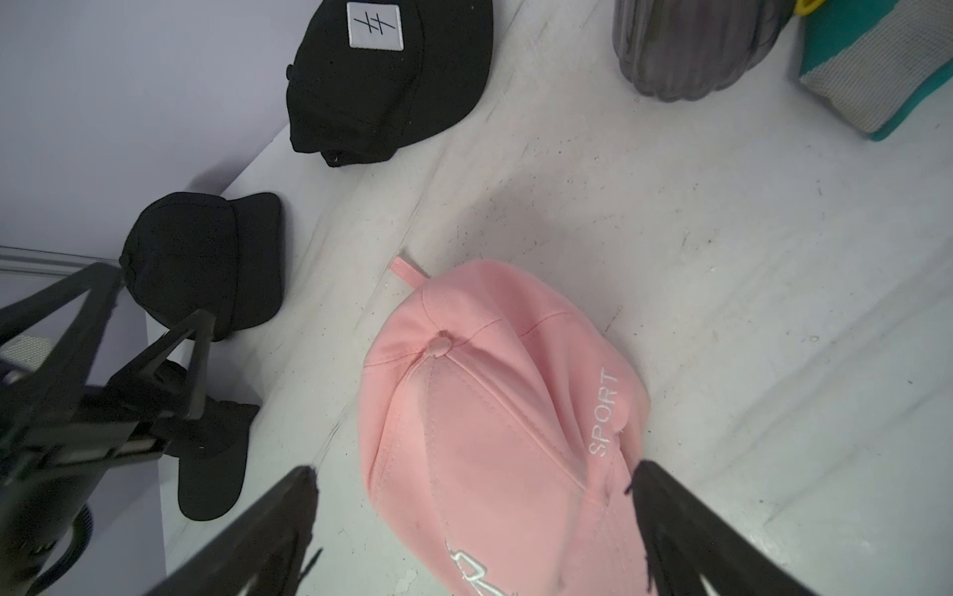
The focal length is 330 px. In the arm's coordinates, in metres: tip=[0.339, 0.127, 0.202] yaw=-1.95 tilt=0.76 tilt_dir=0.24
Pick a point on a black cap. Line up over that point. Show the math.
Black cap: pixel (369, 100)
Spot straight below the gripper: (550, 424)
Gap right in the picture ~ -0.187 m
Gap up in the picture ~ 0.253 m
Picture right, in the arm's axes = (cos(yaw), sin(yaw)) = (cos(-1.95), sin(-1.95)) = (-0.370, -0.929)
Picture up, in the arm's axes = (-sin(yaw), cos(yaw)) = (0.929, -0.370)
Move = gap right * picture right + gap up * picture up = -0.187 * (-0.370, -0.929) + 0.253 * (0.929, -0.370) = (0.304, 0.080) m
Target = tip + move = (0.339, 0.127) + (0.304, 0.080) = (0.643, 0.207) m
Length of the move = sqrt(0.304**2 + 0.080**2) = 0.314 m
Lined up before the move (within 0.02 m)? 0.314 >= 0.02, so no
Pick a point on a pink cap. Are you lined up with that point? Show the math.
Pink cap: pixel (501, 396)
Spot straight below the gripper: (550, 424)
Gap right in the picture ~ -0.023 m
Gap up in the picture ~ 0.012 m
Picture right, in the arm's axes = (cos(yaw), sin(yaw)) = (cos(-1.95), sin(-1.95)) = (-0.370, -0.929)
Picture up, in the arm's axes = (-sin(yaw), cos(yaw)) = (0.929, -0.370)
Move = gap right * picture right + gap up * picture up = -0.023 * (-0.370, -0.929) + 0.012 * (0.929, -0.370) = (0.020, 0.017) m
Target = tip + move = (0.339, 0.127) + (0.020, 0.017) = (0.359, 0.144) m
Length of the move = sqrt(0.020**2 + 0.017**2) = 0.026 m
Lined up (within 0.02 m)? 0.026 >= 0.02, so no
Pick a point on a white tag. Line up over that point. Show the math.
White tag: pixel (375, 32)
Spot straight below the gripper: (550, 424)
Gap right in the picture ~ -0.177 m
Gap up in the picture ~ 0.314 m
Picture right, in the arm's axes = (cos(yaw), sin(yaw)) = (cos(-1.95), sin(-1.95)) = (-0.370, -0.929)
Picture up, in the arm's axes = (-sin(yaw), cos(yaw)) = (0.929, -0.370)
Move = gap right * picture right + gap up * picture up = -0.177 * (-0.370, -0.929) + 0.314 * (0.929, -0.370) = (0.357, 0.048) m
Target = tip + move = (0.339, 0.127) + (0.357, 0.048) = (0.696, 0.175) m
Length of the move = sqrt(0.357**2 + 0.048**2) = 0.360 m
Lined up before the move (within 0.02 m)? 0.360 >= 0.02, so no
